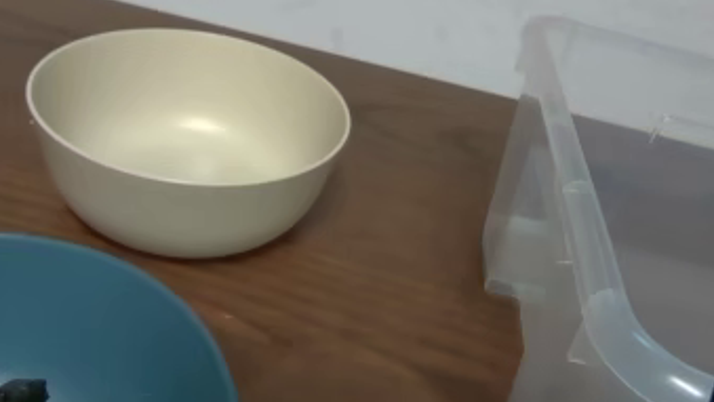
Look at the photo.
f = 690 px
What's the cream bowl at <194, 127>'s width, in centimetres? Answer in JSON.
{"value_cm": 14.8}
